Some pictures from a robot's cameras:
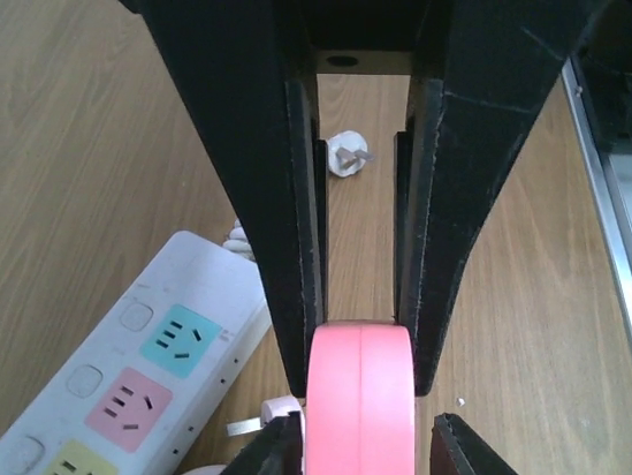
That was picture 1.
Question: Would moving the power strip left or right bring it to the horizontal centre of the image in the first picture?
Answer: right

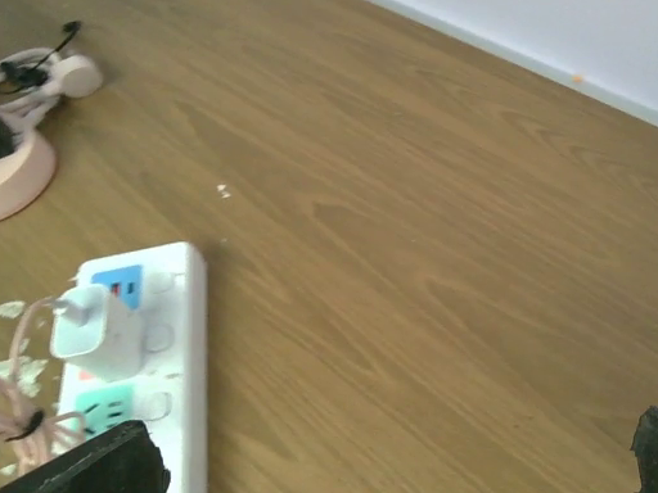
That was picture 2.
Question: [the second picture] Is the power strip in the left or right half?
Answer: left

